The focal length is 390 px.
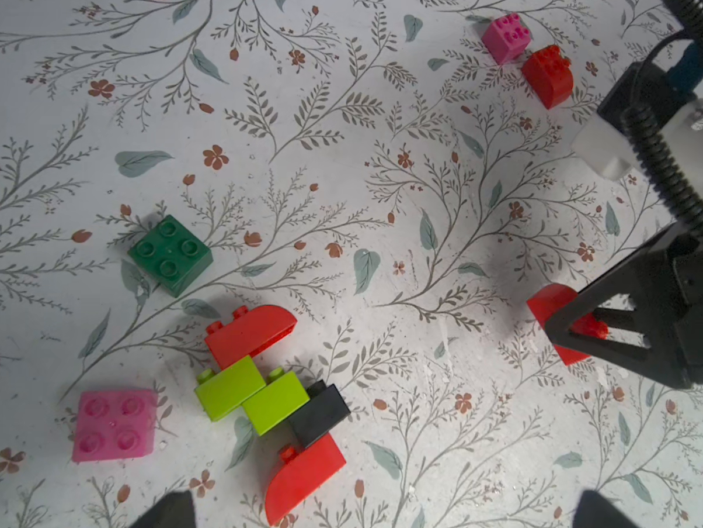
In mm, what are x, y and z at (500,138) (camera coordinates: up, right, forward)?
(106, 137, 354)

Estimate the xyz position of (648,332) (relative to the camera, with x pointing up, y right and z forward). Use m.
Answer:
(-0.035, 0.163, 0.202)

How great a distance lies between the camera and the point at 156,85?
0.287 m

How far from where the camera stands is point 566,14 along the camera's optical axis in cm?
43.2

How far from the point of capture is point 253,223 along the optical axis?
0.898 ft

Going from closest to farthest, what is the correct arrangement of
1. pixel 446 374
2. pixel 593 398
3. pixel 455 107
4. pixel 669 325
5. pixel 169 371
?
pixel 669 325, pixel 169 371, pixel 446 374, pixel 593 398, pixel 455 107

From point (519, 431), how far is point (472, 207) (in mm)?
168

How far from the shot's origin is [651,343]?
0.661 feet

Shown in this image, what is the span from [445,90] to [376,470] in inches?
11.70

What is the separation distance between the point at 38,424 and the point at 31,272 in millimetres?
79

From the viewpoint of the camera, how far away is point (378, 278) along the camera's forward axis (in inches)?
11.14

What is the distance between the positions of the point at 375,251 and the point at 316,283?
5.0 cm

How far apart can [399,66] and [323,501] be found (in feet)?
1.058

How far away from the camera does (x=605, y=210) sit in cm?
36.0

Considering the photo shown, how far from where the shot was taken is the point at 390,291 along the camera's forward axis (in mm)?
282

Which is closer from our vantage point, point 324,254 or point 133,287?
point 133,287

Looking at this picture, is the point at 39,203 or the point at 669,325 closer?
the point at 669,325

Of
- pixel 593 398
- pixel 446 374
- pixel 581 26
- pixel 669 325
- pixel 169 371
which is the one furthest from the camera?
pixel 581 26

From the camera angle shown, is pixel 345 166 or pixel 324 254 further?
pixel 345 166

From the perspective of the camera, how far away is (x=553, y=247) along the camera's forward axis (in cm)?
33.1

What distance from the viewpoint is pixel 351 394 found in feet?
0.831

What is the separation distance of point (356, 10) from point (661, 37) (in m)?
0.396

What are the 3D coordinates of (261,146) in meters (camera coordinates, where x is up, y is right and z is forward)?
(0.079, -0.064, 0.293)
